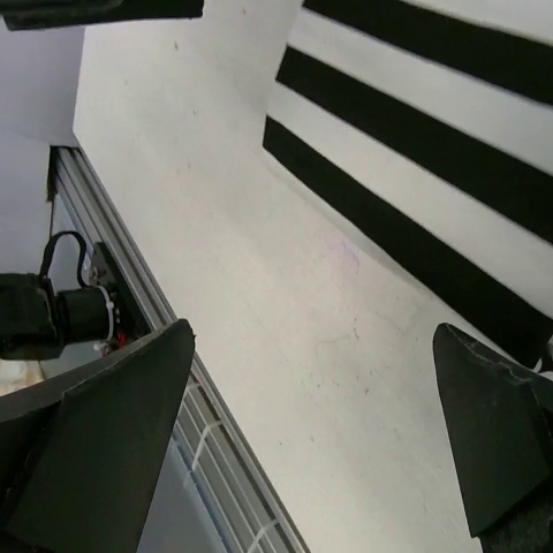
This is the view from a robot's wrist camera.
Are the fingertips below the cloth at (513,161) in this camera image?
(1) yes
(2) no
1
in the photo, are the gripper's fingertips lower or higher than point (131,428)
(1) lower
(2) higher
2
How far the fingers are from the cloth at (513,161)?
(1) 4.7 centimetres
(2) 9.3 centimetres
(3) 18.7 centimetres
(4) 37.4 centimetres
2
